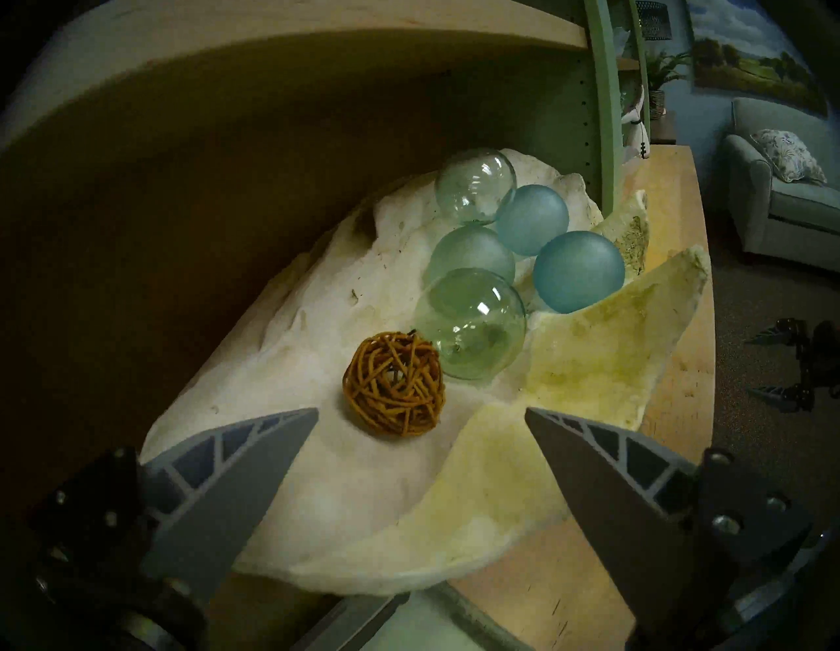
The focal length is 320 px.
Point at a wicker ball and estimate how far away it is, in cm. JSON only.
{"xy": [392, 383], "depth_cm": 21.7}
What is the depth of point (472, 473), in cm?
18.6
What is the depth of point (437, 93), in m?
0.513
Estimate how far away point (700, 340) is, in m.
0.337
